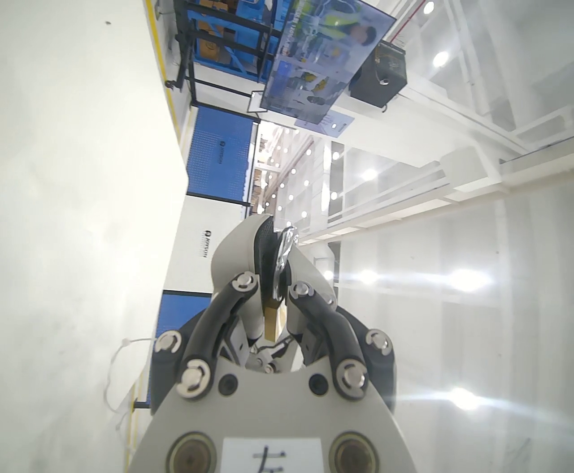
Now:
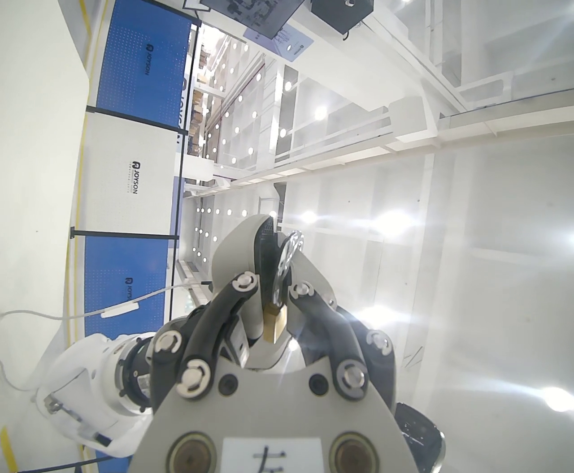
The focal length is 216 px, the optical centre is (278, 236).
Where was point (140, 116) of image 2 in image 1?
[213, 195]
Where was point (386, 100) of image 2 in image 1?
[436, 154]
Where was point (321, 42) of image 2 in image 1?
[362, 118]
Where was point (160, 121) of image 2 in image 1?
[228, 197]
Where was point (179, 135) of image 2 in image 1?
[243, 207]
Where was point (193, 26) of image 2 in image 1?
[254, 123]
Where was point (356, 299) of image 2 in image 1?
[438, 377]
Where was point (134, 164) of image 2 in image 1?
[206, 232]
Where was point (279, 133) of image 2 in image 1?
[330, 196]
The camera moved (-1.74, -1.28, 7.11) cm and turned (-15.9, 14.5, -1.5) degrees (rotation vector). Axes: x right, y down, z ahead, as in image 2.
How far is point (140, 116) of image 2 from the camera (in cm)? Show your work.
Same point in image 1: (213, 195)
Lens distortion: too large to triangulate
Depth ~ 250.9 cm
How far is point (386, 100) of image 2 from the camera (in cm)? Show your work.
Same point in image 1: (436, 154)
Lens distortion: too large to triangulate
Depth ~ 396.8 cm
